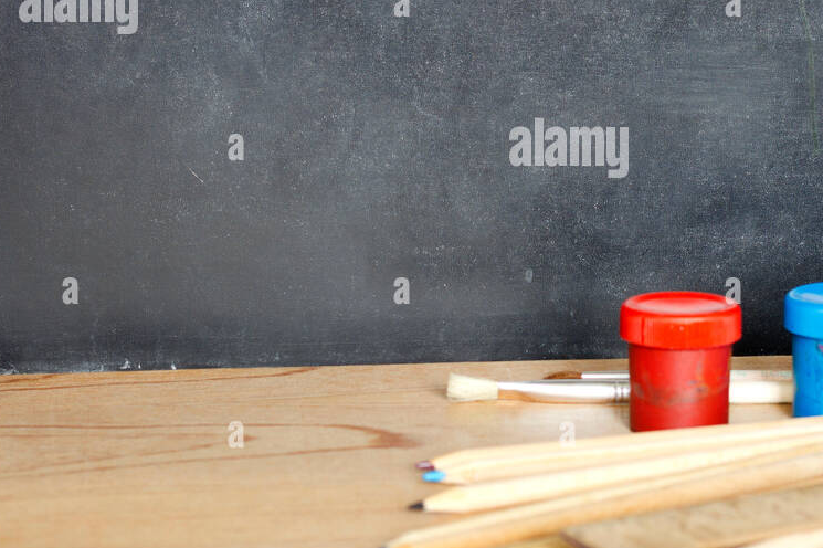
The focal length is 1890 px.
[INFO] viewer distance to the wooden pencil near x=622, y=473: 50 centimetres
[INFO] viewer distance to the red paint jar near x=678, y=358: 56 centimetres
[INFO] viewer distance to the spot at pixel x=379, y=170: 65 centimetres
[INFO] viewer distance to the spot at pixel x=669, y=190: 66 centimetres
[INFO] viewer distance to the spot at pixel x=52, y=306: 65 centimetres
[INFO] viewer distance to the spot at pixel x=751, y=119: 66 centimetres
